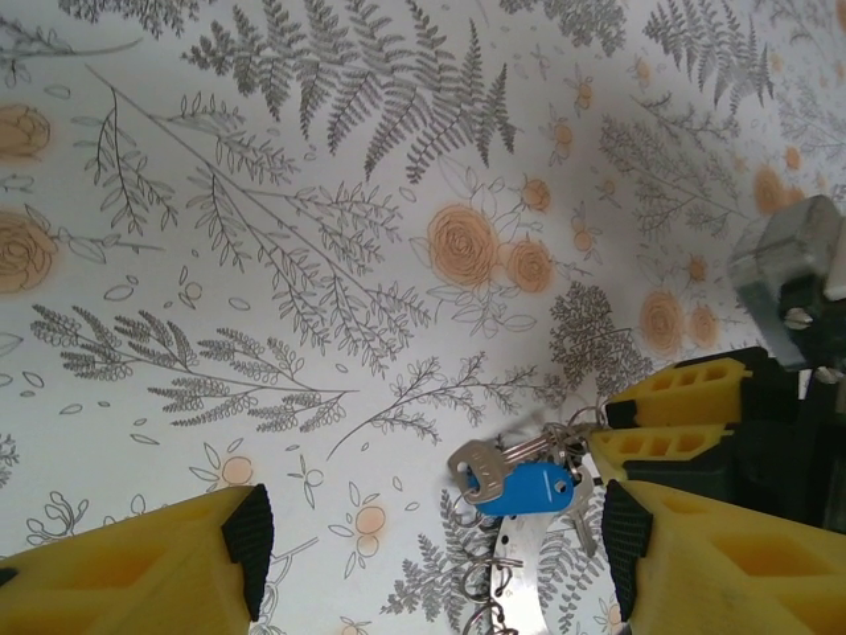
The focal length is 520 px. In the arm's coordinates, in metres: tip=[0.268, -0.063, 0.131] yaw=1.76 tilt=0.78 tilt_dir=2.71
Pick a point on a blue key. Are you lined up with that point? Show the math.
Blue key: pixel (538, 488)
Spot straight below the gripper: (278, 453)
Gap right in the image: about 0.109 m
Gap up in the image: about -0.020 m
Image right, in the arm's axes = (cos(yaw), sin(yaw)) = (cos(1.76), sin(1.76)) = (-0.188, 0.982)
Image up, in the arm's axes = (-sin(yaw), cos(yaw)) = (-0.982, -0.188)
Move = gap right * image right + gap up * image up = 0.109 * (-0.188, 0.982) + (-0.020) * (-0.982, -0.188) = (-0.001, 0.111) m
Goal = tip + move = (0.268, -0.063) + (-0.001, 0.111) = (0.267, 0.048) m
Distance to move = sqrt((-0.001)^2 + 0.111^2) = 0.111 m
Lined up (within 0.02 m)? 0.111 >= 0.02, so no
